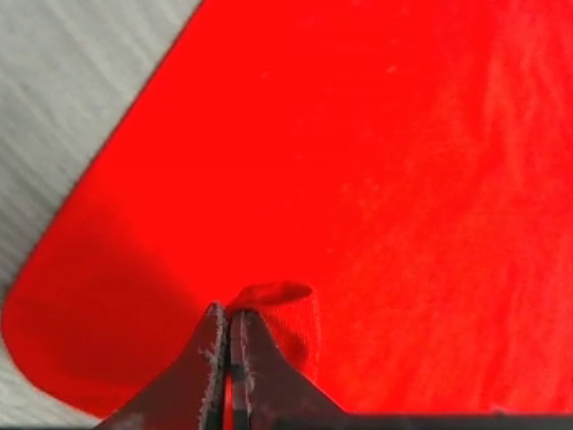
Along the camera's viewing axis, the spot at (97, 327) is 201 mm out.
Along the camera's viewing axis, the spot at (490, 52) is 361 mm out.
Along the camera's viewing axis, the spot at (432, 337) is 360 mm out.
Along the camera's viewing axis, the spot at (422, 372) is 357 mm out.
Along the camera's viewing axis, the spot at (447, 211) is 352 mm out.
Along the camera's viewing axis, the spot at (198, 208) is 226 mm out.
